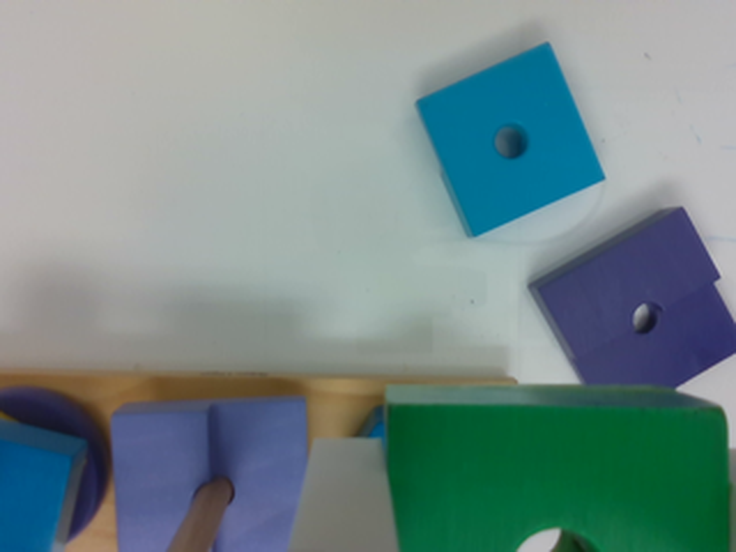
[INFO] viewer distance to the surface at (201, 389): 33.6 cm
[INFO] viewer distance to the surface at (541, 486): 10.9 cm
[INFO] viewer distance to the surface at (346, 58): 34.7 cm
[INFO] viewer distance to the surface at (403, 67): 34.9 cm
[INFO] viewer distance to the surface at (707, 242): 36.2 cm
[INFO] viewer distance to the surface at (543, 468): 10.9 cm
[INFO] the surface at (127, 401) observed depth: 33.5 cm
